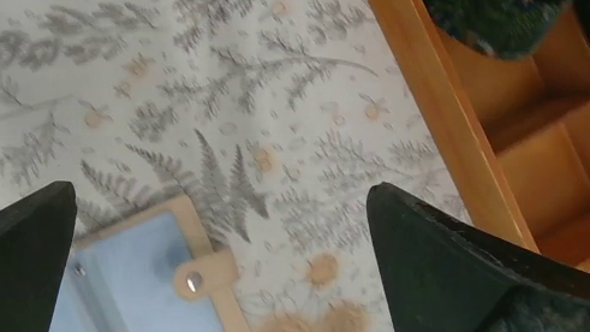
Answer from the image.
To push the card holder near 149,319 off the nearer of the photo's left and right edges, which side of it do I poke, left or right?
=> right
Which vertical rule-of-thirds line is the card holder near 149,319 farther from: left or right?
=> right
